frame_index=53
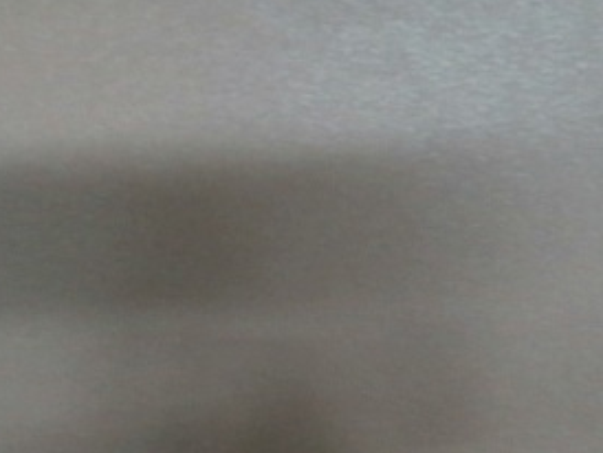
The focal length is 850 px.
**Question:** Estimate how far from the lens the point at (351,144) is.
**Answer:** 15.7 centimetres

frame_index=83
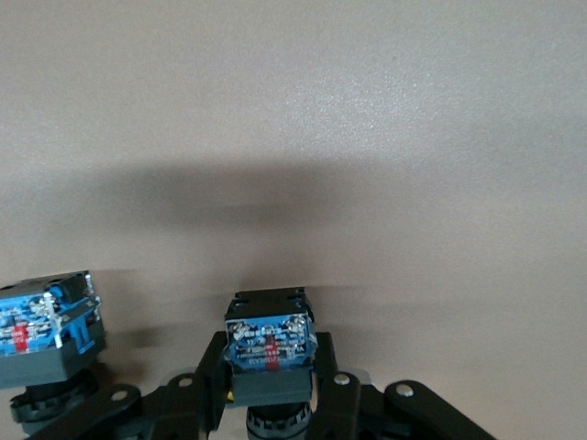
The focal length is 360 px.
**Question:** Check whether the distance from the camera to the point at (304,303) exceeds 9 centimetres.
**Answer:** yes

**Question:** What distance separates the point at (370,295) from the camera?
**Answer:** 16.6 centimetres

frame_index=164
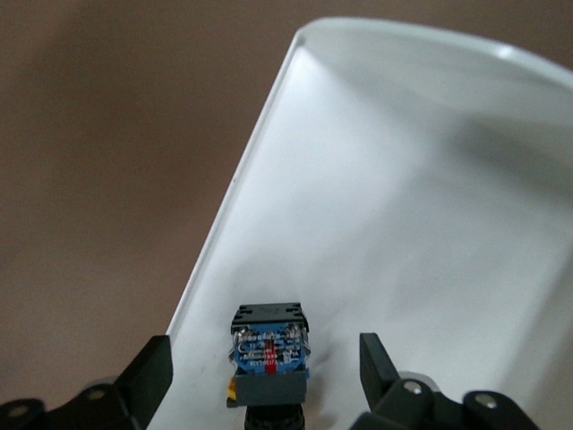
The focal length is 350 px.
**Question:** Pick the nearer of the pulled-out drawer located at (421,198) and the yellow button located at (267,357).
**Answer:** the yellow button

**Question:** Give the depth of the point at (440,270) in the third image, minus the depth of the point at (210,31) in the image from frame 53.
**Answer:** 7.6 centimetres

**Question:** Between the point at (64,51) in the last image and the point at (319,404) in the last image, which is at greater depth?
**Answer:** the point at (64,51) in the last image

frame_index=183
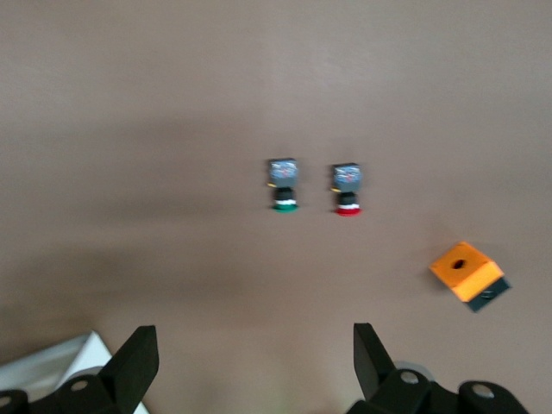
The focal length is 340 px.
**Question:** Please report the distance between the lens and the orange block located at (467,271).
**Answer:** 51.7 centimetres

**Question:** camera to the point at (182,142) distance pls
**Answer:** 48.1 centimetres

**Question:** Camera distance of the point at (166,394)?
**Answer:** 62.2 centimetres

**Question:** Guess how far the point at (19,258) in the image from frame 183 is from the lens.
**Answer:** 51.4 centimetres

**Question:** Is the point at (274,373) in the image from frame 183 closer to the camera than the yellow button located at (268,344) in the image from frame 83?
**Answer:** no

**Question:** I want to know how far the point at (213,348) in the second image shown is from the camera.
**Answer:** 14.3 centimetres

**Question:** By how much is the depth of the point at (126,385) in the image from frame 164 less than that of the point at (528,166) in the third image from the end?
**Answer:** 3.9 centimetres

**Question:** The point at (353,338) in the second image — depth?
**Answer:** 17.0 centimetres

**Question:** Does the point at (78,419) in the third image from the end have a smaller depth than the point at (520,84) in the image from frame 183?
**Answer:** yes

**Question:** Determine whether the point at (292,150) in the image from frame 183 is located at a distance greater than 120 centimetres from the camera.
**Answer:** no

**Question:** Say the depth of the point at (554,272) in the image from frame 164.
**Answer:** 21.9 centimetres

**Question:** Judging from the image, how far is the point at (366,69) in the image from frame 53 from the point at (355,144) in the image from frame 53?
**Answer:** 1.3 centimetres

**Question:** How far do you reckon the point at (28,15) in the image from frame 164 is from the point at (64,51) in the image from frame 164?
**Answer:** 5.0 centimetres

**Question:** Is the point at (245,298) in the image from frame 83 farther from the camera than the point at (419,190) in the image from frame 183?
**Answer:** no

